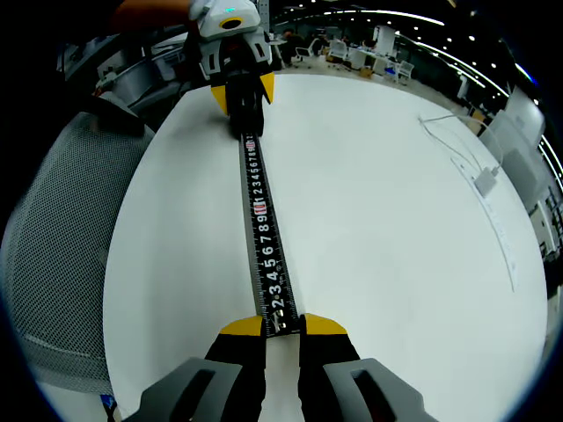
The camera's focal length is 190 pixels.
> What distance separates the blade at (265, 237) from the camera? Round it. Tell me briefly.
The depth is 14 centimeters.
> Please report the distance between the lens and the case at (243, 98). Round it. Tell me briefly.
It's roughly 21 centimeters from the lens.
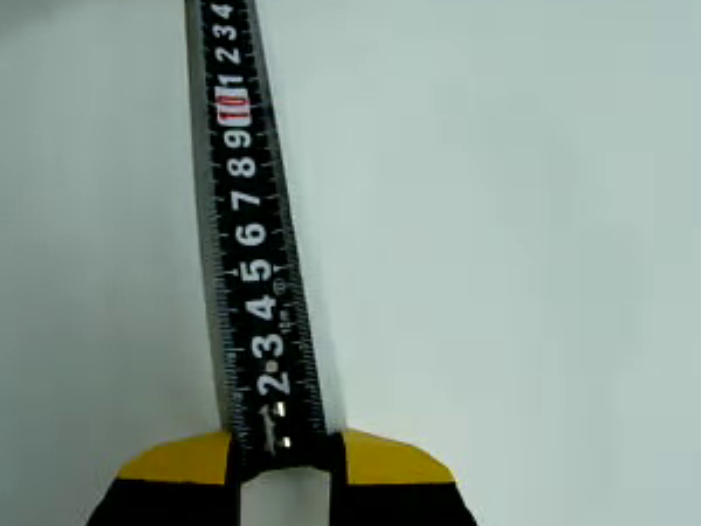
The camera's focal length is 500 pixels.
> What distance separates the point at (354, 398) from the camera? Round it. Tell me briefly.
The depth is 14 centimeters.
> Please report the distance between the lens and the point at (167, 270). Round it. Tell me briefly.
It's roughly 13 centimeters from the lens.
